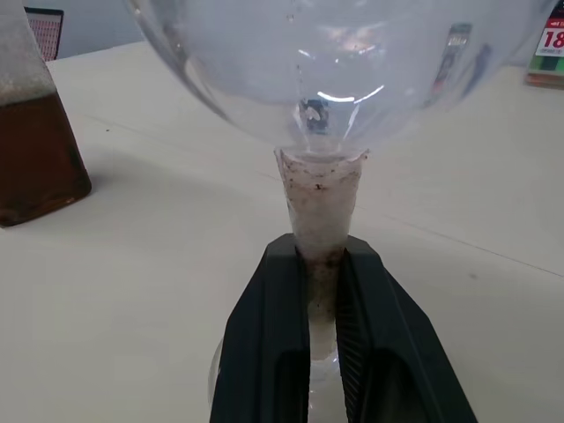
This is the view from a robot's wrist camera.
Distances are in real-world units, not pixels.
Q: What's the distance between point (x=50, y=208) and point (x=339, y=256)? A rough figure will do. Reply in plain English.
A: Around 19cm.
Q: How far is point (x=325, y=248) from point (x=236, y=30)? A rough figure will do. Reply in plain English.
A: Straight line: 7cm.
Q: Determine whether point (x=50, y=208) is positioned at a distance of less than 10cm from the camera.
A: No
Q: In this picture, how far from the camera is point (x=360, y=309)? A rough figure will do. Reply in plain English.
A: About 7cm.
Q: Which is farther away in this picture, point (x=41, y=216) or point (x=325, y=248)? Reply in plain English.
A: Probably point (x=41, y=216).
